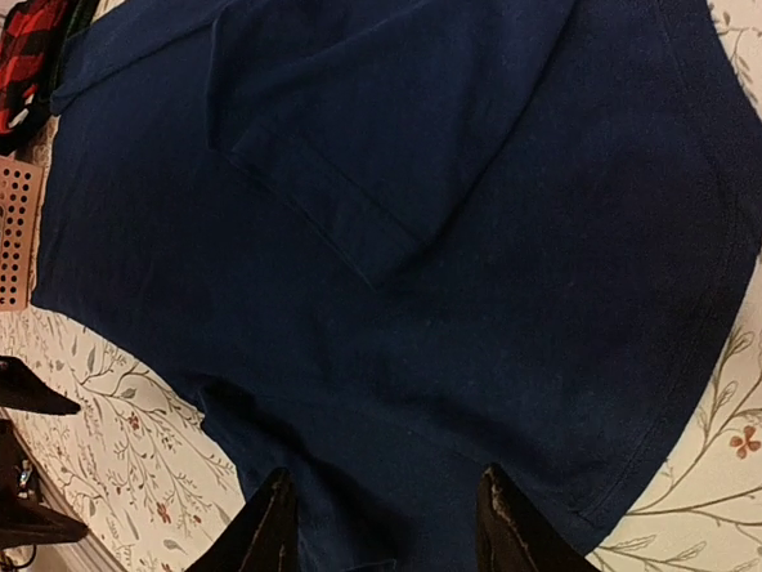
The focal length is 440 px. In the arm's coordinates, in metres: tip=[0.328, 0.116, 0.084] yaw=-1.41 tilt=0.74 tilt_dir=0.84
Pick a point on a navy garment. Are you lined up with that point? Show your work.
Navy garment: pixel (418, 211)
Spot straight below the gripper: (477, 417)
Error right in the image ≈ -0.019 m
Error up in the image ≈ 0.078 m
Image right, in the arm's axes = (cos(yaw), sin(yaw)) = (cos(-1.41), sin(-1.41)) = (0.160, -0.987)
Image up, in the arm's axes = (-sin(yaw), cos(yaw)) = (0.987, 0.160)
Move = error right × image right + error up × image up = -0.019 × (0.160, -0.987) + 0.078 × (0.987, 0.160) = (0.074, 0.031) m
Target = tip + move = (0.328, 0.116) + (0.074, 0.031) = (0.402, 0.147) m
Length of the move = √(0.074² + 0.031²) = 0.080 m
Lined up (within 0.02 m)? 0.080 ≥ 0.02, so no
